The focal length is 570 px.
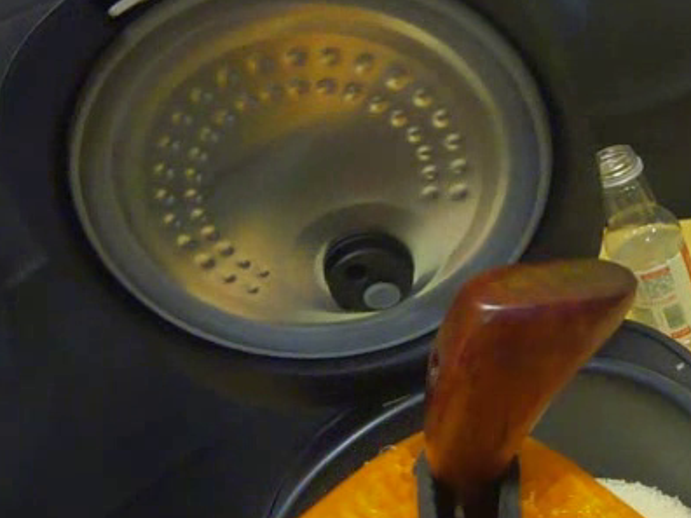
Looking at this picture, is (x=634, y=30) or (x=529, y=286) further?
(x=634, y=30)

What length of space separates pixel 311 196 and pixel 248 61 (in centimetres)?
6.3

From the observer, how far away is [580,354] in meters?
0.083

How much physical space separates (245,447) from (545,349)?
34.68 inches

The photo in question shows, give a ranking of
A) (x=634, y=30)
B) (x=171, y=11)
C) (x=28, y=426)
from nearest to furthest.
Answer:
(x=171, y=11)
(x=634, y=30)
(x=28, y=426)

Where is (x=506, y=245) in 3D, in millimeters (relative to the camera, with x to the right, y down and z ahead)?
(61, -6, 207)

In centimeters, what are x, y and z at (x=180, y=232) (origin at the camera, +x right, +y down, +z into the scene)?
(-6.5, -1.0, 21.5)

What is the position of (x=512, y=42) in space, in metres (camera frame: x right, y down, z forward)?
(0.054, -0.082, 0.168)

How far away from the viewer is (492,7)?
0.158m

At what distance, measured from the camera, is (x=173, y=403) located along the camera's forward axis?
84.1 cm

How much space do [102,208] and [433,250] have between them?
5.15 inches

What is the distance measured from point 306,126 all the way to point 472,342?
0.137 m

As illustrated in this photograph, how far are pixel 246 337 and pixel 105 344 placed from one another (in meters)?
0.691

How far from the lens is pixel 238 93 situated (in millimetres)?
184

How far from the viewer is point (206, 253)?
221 mm

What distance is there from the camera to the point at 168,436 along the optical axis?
0.834 meters

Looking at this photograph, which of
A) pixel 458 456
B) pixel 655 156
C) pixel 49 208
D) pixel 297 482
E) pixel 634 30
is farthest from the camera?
pixel 655 156

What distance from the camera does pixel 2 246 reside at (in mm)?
770

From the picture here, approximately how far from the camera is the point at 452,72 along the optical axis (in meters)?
0.179

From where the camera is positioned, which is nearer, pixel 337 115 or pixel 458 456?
pixel 458 456

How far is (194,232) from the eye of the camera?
216 millimetres

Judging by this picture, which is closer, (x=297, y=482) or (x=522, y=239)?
(x=522, y=239)

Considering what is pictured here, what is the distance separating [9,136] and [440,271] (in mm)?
177
